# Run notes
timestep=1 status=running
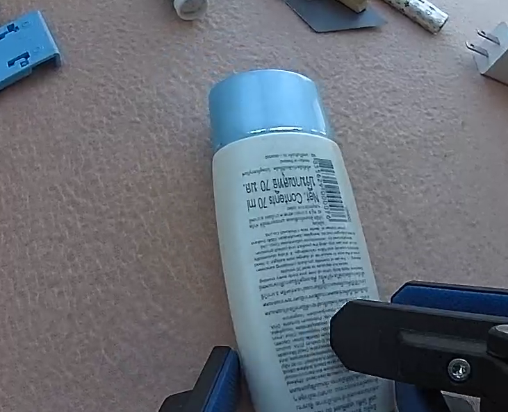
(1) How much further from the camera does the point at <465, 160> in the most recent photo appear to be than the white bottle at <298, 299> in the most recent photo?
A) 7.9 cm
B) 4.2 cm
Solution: A
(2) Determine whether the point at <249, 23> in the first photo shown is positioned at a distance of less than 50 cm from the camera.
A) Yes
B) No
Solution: A
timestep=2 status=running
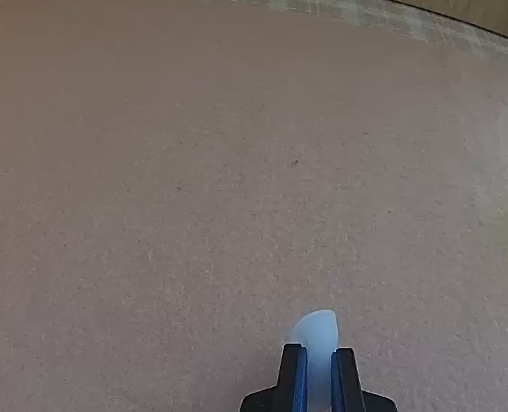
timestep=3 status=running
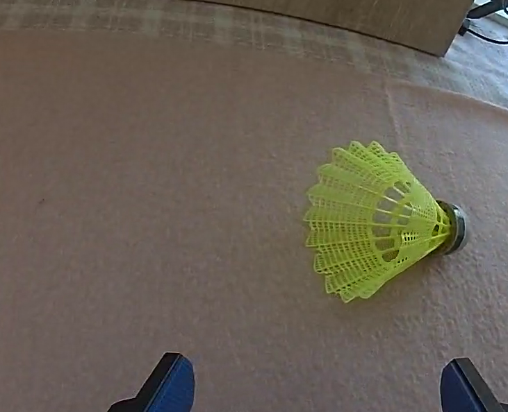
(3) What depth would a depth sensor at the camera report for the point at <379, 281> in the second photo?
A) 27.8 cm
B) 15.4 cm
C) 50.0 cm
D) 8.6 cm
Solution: B
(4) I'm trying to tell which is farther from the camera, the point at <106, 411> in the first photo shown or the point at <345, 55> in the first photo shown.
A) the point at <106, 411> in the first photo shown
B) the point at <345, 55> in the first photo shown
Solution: B
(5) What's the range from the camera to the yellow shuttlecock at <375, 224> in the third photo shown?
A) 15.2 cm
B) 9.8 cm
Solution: A
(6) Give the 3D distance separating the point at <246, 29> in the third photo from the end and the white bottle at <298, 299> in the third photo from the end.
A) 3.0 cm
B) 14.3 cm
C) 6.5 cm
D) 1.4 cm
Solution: B
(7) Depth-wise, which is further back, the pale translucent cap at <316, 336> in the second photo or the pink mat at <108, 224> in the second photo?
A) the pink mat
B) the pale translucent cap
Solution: A
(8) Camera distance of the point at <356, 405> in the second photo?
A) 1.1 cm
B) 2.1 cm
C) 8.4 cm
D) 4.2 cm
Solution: C
